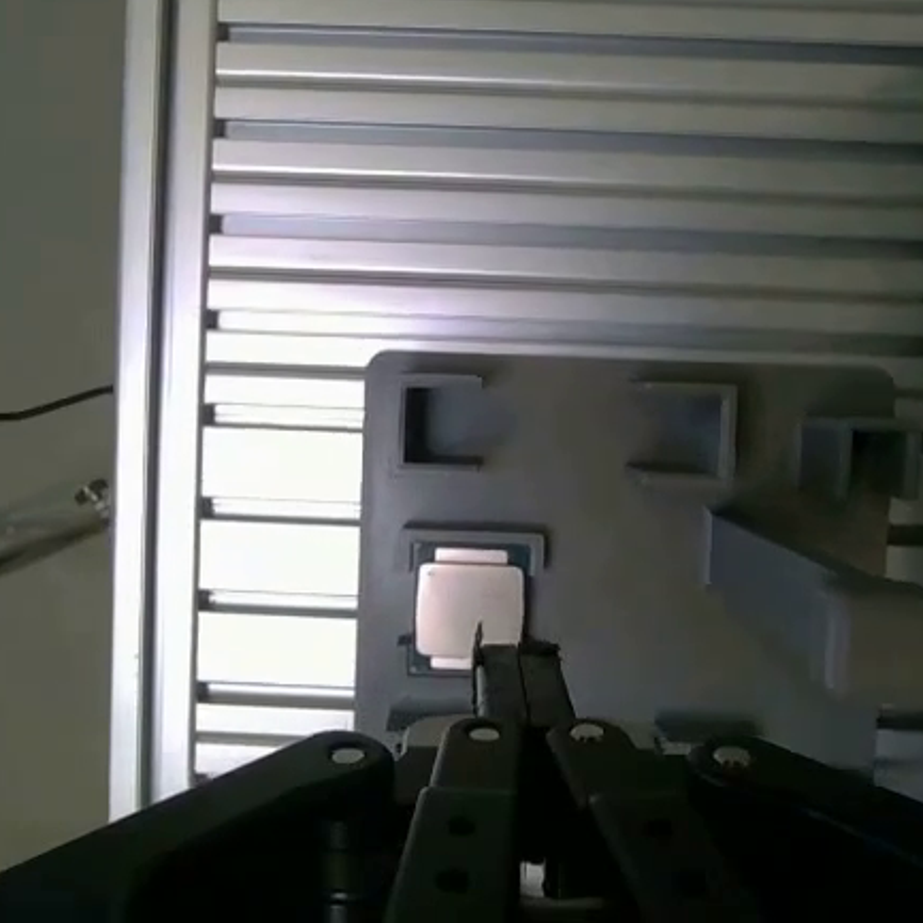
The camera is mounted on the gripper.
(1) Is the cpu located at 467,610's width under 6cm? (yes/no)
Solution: yes
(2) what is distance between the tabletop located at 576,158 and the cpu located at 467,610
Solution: 18.9cm
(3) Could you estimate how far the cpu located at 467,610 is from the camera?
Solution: 33.3cm
